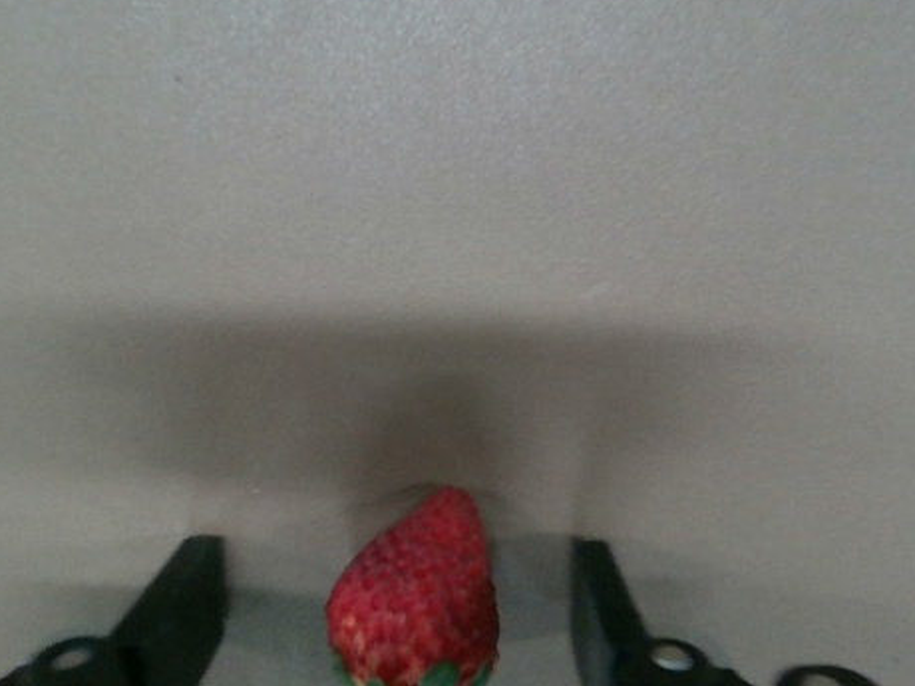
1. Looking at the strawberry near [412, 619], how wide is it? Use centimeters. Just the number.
2.9
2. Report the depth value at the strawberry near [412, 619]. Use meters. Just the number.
0.125
